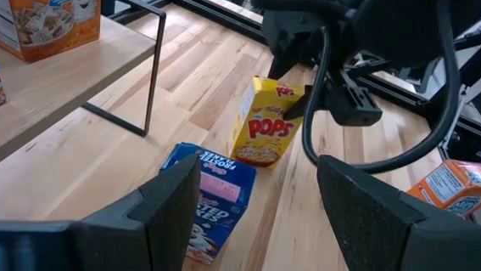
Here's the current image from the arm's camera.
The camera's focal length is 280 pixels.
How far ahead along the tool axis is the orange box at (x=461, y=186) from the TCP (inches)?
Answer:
7.3 inches
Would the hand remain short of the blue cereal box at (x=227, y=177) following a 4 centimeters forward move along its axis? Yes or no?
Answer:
yes
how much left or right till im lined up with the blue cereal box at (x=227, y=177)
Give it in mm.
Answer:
18 millimeters to the left
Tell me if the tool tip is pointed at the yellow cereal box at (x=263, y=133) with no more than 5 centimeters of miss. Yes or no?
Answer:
no
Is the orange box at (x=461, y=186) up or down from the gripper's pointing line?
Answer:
down
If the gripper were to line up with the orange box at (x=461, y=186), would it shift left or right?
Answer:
right
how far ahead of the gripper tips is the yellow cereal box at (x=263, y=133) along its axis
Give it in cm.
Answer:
23.6 centimeters
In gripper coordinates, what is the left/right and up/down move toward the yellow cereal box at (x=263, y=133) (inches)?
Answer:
0.9 inches to the right and 3.3 inches down
